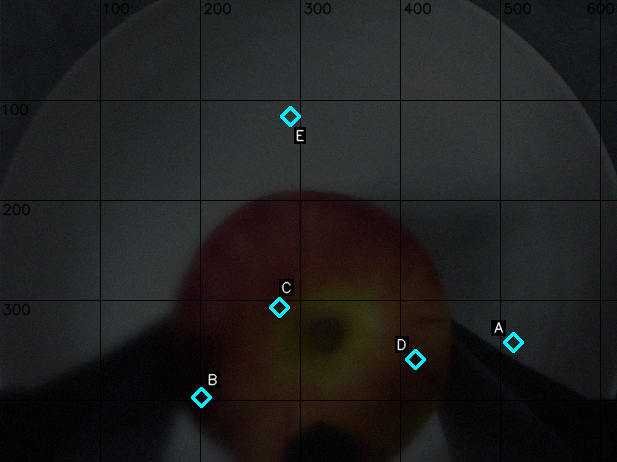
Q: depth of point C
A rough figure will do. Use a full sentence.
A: The camera sees point C at a depth of 9 centimeters.
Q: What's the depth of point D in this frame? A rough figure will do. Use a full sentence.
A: From the viewpoint of this photo, point D is 9 centimeters away.
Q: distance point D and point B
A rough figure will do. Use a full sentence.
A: Between point D and point B, the distance is 4 centimeters.
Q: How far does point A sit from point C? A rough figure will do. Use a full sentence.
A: The straight-line distance between point C and point A is 9 centimeters.
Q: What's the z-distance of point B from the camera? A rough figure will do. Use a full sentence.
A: In camera coordinates, point B has a depth of 9 centimeters.
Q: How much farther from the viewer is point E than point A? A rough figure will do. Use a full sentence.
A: The depth of point E exceeds that of point A by 2 centimeters.
